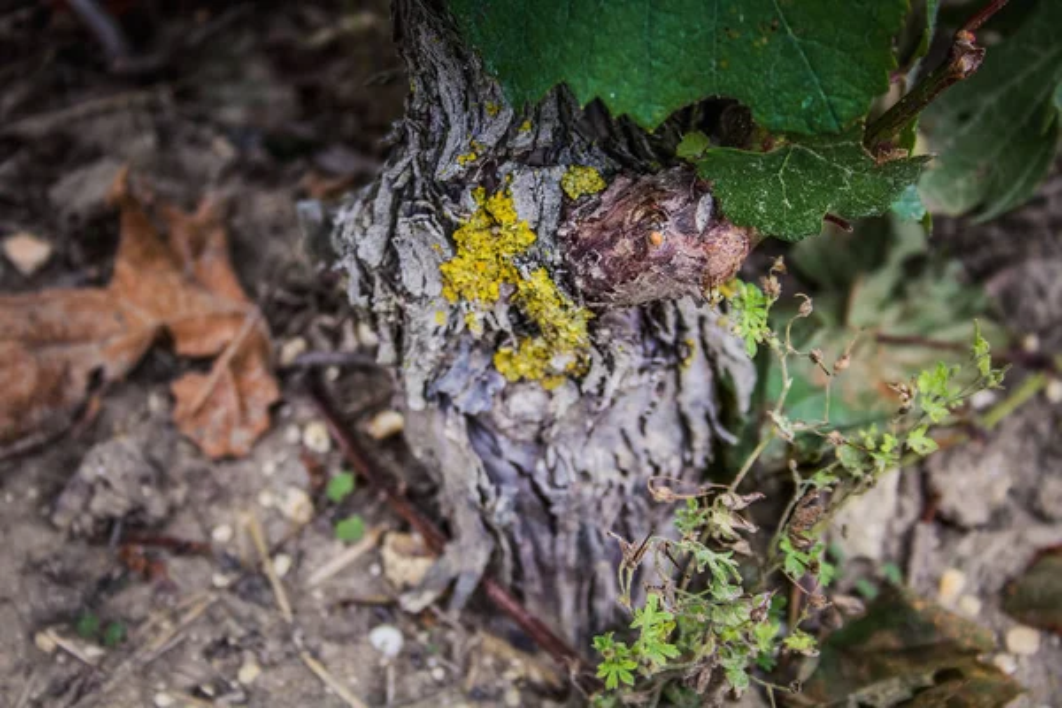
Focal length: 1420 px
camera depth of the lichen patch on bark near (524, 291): 399 millimetres.
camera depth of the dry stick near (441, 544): 466 millimetres.
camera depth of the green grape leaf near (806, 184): 373 millimetres.
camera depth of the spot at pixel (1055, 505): 501 millimetres.
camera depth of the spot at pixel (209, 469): 491 millimetres.
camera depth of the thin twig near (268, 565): 469 millimetres.
